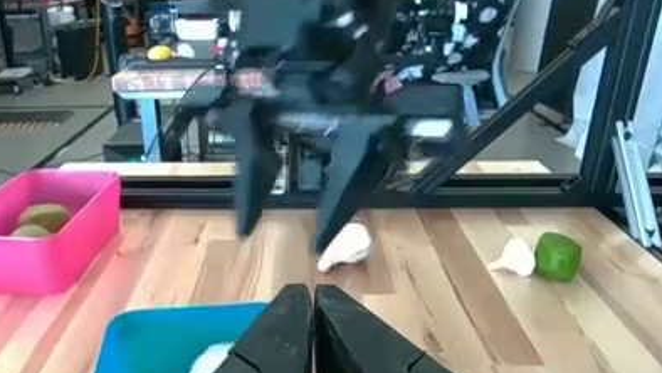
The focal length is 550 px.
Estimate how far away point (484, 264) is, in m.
0.563
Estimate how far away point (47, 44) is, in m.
5.239
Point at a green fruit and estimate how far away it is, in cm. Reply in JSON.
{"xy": [558, 252], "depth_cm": 51.8}
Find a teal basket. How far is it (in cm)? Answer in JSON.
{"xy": [158, 338], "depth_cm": 39.3}
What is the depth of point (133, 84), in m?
1.721
